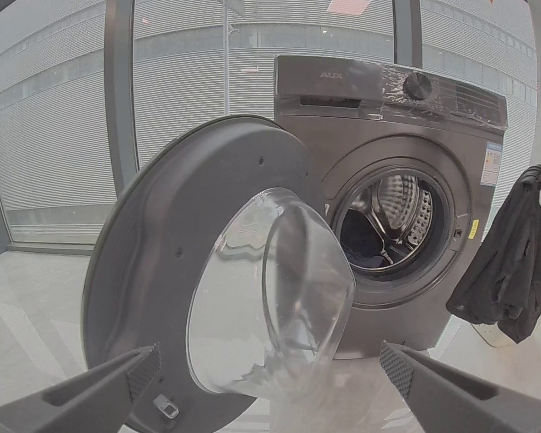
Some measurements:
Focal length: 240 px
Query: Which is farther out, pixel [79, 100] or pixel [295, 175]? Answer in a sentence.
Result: It would be pixel [79, 100].
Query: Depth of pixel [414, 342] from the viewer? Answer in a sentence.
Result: It's 65 cm away.
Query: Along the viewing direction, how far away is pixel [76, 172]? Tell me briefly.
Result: Looks like 117 cm.
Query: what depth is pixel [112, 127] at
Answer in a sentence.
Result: The camera is 101 cm from pixel [112, 127].
